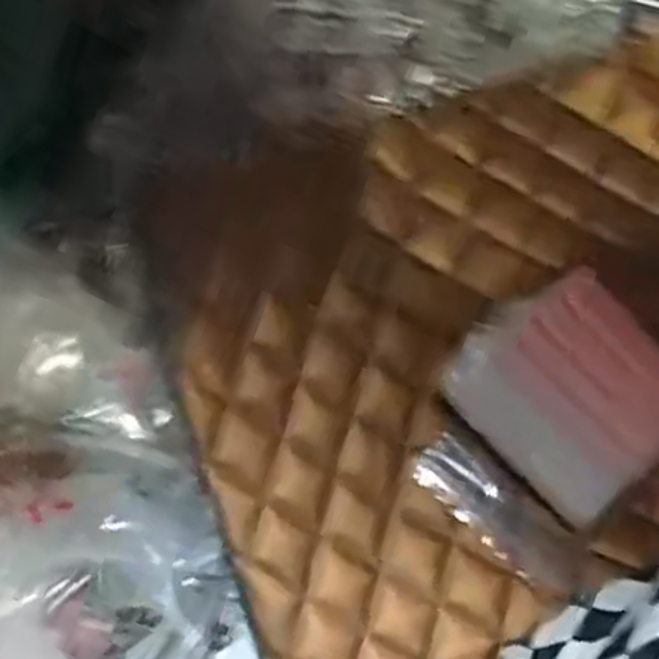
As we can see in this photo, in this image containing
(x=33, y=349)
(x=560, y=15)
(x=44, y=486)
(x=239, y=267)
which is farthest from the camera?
(x=560, y=15)

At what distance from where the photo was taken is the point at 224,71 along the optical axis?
0.643m

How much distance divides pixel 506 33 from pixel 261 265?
0.252m

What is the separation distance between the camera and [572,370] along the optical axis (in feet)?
2.086

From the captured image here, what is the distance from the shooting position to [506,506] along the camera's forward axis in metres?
0.610

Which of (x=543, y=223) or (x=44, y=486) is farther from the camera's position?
(x=543, y=223)

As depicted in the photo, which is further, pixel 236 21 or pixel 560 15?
pixel 560 15

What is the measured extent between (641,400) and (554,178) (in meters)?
0.172

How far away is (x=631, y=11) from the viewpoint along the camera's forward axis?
0.720 meters

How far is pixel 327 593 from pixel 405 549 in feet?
0.196

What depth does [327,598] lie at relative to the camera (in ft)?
1.914

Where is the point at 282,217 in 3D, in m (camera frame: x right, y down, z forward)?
(-0.033, -0.075, 0.660)

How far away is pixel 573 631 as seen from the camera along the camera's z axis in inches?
17.08

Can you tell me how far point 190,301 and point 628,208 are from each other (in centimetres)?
31.7

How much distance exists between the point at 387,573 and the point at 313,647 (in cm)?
6.6

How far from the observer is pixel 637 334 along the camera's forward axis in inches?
25.31

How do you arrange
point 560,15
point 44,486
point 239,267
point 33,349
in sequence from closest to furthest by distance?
1. point 44,486
2. point 33,349
3. point 239,267
4. point 560,15

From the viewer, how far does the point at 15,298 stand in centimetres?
58.8

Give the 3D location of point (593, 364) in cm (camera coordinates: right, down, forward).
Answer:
(17.1, 2.4, 63.6)

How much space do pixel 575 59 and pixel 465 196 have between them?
0.456 ft

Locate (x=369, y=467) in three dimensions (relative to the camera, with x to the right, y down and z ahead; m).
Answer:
(0.026, 0.091, 0.633)

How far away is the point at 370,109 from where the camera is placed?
2.261 ft

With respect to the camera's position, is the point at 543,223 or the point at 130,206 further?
the point at 543,223
